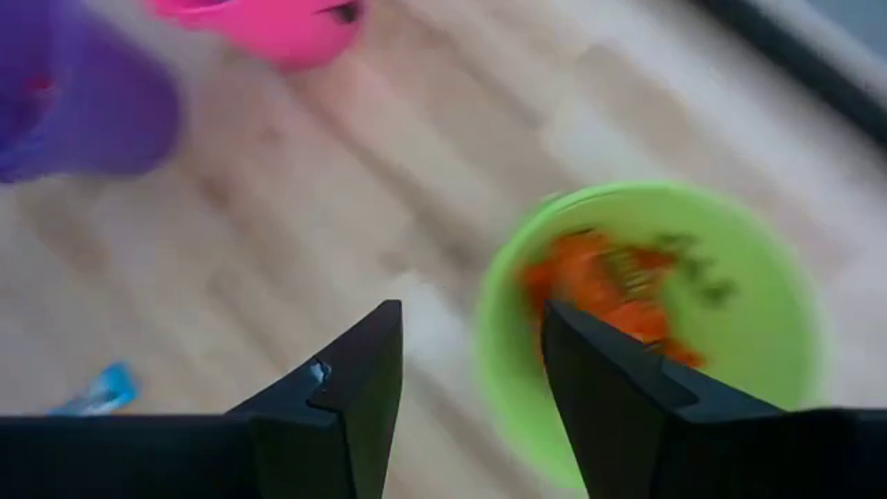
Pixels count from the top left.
Printing this photo line by line beginning at the top, would the green cup at pixel column 735, row 297 start printing earlier than the purple cup at pixel column 90, row 119?
no

Would pushing the green cup at pixel column 735, row 297 away from the pink cup at pixel column 297, row 32 send it rightward in this image?
yes

If you listed the objects in the order a Hebrew reader scans a line, which comes last, the pink cup at pixel column 297, row 32 or the green cup at pixel column 735, row 297?
the pink cup

In image coordinates where y increases downward, which object has the bigger y value: the pink cup at pixel column 297, row 32 or the purple cup at pixel column 90, row 119?
the purple cup

